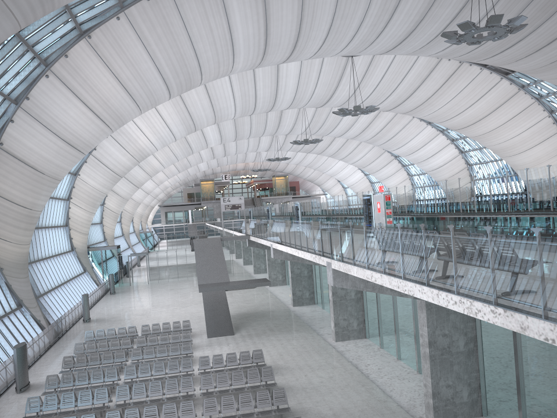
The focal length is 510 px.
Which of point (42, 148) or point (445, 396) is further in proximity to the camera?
point (42, 148)

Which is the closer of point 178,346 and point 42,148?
point 178,346

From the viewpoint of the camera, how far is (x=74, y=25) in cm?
2239

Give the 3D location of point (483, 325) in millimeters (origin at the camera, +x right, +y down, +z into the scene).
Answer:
(5975, 3402, 14965)

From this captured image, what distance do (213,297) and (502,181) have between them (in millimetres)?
19518

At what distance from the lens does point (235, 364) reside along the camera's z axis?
805 inches

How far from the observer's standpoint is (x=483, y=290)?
704 cm

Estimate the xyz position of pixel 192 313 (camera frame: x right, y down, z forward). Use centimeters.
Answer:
(-578, 698, 3445)

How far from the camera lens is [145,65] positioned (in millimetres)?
27015

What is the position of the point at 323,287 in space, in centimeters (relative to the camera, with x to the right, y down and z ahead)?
(287, 501, 3262)

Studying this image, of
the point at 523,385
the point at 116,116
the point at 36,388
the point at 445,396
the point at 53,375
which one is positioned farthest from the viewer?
the point at 116,116

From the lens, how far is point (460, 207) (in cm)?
1922

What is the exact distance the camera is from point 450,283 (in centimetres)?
791

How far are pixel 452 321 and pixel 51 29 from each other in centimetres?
1910

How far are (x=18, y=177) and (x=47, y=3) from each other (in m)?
15.2

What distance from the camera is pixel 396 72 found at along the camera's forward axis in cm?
4680

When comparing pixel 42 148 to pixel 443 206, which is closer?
pixel 443 206

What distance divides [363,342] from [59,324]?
1815 cm

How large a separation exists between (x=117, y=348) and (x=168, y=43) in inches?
607

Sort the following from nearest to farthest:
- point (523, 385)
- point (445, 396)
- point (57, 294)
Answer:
point (523, 385), point (445, 396), point (57, 294)

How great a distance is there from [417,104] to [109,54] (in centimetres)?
3477

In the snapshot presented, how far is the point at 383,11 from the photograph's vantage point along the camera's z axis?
29.7m

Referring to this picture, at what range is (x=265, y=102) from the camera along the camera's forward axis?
160ft
